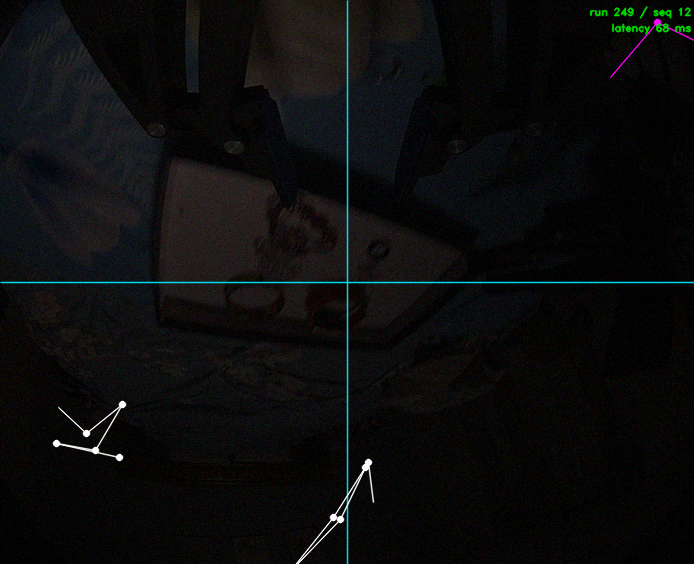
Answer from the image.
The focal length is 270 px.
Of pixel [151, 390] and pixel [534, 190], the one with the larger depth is pixel [151, 390].
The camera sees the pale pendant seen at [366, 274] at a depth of 0.27m.
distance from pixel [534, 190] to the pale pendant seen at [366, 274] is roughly 0.21m
